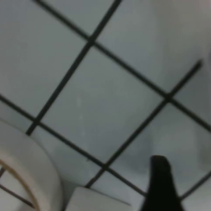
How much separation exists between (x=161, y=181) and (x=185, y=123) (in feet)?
0.132

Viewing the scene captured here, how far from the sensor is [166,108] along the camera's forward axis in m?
0.119

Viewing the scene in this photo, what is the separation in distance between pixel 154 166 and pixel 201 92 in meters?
0.039

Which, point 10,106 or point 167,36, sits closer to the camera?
point 167,36

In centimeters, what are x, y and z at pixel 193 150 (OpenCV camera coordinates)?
(4.1, 2.1, 12.4)

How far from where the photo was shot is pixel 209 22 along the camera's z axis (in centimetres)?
10.4

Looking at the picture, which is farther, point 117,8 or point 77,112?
point 77,112

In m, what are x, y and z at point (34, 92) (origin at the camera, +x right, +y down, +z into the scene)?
(-0.034, -0.006, 0.130)

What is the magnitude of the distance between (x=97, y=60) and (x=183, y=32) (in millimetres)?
38

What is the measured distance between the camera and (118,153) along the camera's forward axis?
0.427ft

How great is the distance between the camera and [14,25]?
0.121 meters

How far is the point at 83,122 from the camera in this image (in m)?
0.130

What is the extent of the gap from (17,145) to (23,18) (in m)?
0.056

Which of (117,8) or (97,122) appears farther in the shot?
(97,122)

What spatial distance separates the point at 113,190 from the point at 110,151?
2.2cm

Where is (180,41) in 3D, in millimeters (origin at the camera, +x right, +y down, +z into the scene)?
(31, -26, 109)

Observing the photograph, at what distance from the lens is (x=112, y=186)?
5.40 inches

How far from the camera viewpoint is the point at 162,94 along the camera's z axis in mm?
116

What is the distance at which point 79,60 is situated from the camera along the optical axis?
4.62 inches

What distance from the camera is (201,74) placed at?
112mm

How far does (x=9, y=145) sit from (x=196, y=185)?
90 millimetres
